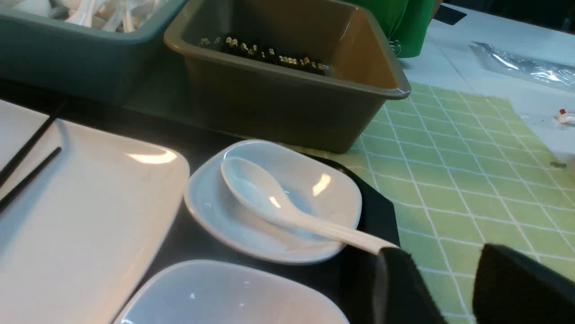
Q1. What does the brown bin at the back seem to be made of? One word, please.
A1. Plastic

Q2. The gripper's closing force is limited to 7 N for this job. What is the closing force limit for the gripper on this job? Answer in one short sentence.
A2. The gripper's closing force is limited to 7 N.

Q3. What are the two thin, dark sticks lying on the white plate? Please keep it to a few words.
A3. A pair of chopsticks

Q4. How far does the camera sit from the spoon at pixel column 269, row 197? Report lengths in m. Number only.
A4. 0.316

Q5. What's the as-the-crow-flies distance from the surface at column 515, row 69 to the spoon at pixel column 269, row 197? Report lengths in m. Number only.
A5. 0.746

Q6. What's the distance from my viewpoint to the surface at column 434, row 191? Report lengths in m. Number only.
A6. 0.412

Q7. Report the depth difference of the surface at column 515, row 69 with respect to the surface at column 460, row 181. Report lengths in m. Number only.
A7. 0.407

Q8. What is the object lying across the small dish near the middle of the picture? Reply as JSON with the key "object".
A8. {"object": "white spoon"}

